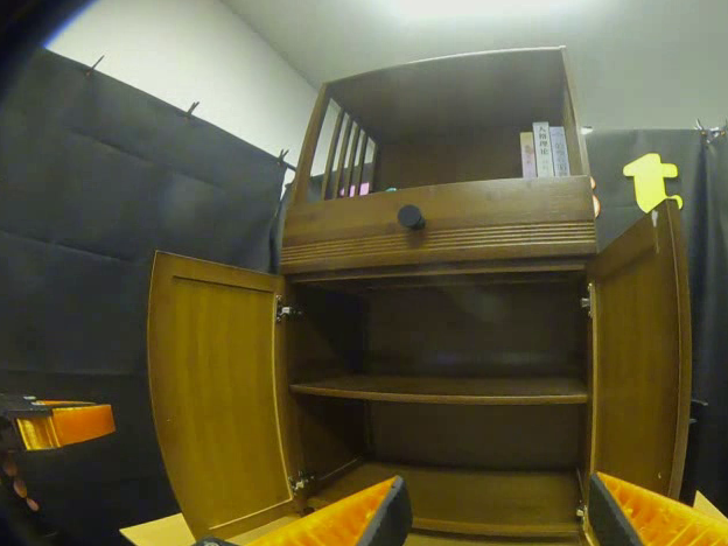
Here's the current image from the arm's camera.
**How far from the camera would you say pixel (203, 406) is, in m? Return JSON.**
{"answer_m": 0.528}

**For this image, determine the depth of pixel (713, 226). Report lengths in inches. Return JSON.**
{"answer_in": 32.8}

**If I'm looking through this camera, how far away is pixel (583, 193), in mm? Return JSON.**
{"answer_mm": 480}

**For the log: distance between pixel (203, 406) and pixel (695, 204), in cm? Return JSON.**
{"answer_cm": 153.3}

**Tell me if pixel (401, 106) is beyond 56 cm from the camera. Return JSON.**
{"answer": true}

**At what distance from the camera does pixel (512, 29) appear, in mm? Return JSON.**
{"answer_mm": 1617}

